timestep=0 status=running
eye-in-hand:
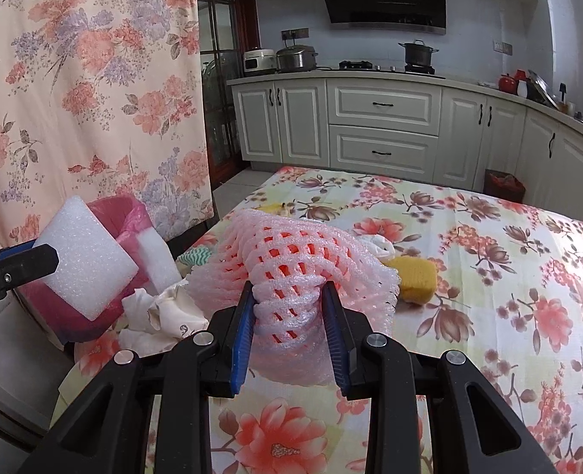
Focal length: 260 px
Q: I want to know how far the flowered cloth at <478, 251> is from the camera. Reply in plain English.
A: I'd estimate 310 mm.
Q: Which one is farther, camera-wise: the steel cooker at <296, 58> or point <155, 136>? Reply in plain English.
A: the steel cooker at <296, 58>
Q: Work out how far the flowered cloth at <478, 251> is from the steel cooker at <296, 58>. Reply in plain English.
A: 1794 mm
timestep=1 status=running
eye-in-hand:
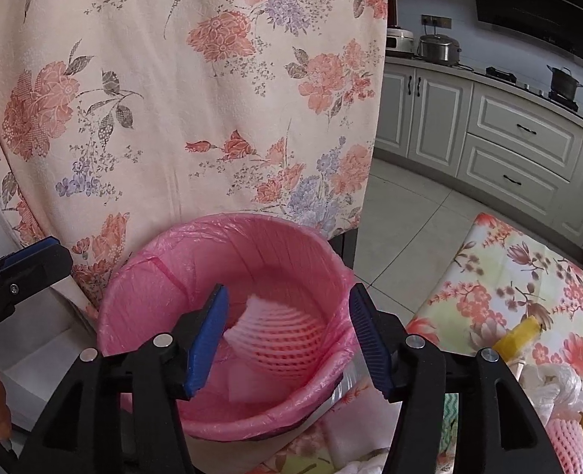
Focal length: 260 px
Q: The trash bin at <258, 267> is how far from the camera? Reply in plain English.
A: 341 mm.
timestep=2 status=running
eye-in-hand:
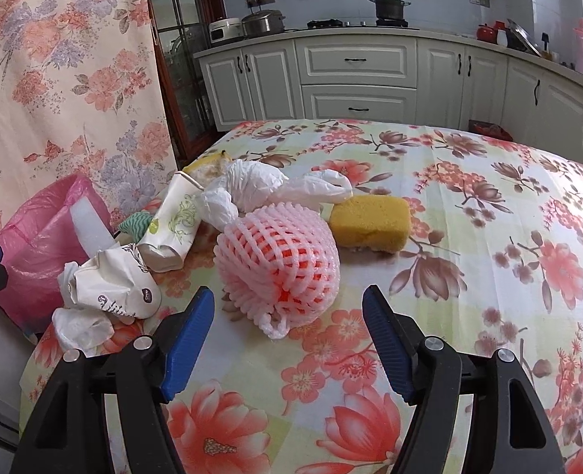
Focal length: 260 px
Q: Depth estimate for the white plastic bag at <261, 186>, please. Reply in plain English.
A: It's roughly 230 mm from the lens.
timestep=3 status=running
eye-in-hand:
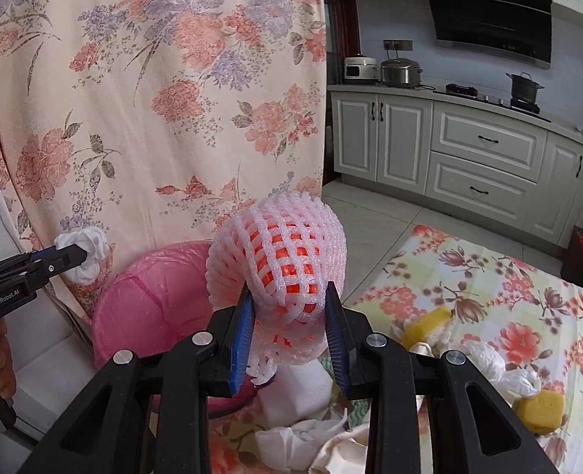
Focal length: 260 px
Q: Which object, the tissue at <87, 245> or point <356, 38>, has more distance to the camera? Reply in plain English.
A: Point <356, 38> is the more distant one.
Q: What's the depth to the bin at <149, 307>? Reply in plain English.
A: About 372 mm.
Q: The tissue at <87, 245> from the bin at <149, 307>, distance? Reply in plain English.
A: It's about 232 mm.
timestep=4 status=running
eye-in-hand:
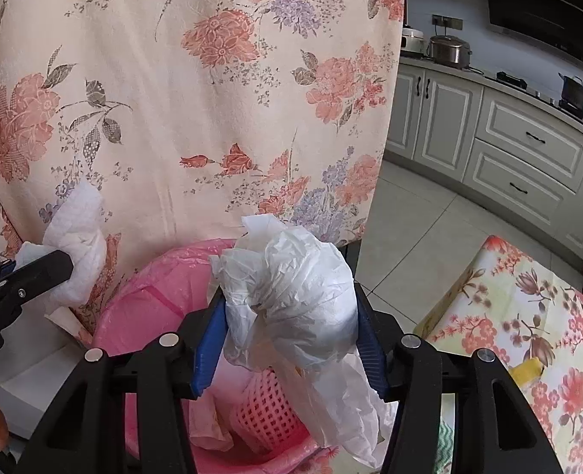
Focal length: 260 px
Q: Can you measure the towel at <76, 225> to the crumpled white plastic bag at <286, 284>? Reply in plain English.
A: About 115 mm.
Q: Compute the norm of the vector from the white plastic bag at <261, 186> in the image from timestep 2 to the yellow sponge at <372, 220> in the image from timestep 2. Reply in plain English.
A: I'd say 100 mm.
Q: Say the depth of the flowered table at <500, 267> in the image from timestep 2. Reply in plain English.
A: Around 180 mm.
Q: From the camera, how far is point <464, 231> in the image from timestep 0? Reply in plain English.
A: Approximately 348 mm.
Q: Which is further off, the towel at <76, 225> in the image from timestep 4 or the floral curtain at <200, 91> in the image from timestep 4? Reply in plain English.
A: The floral curtain is further away.
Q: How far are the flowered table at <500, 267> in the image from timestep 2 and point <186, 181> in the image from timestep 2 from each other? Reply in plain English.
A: They're about 317 mm apart.
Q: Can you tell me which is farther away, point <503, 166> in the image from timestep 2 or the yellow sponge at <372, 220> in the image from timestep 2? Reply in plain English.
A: Point <503, 166> in the image from timestep 2, I'd say.
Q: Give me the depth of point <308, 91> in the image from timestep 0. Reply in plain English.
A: It's 1567 mm away.
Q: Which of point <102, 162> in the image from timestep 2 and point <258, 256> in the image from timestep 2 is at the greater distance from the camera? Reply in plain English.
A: Point <102, 162> in the image from timestep 2 is the more distant one.
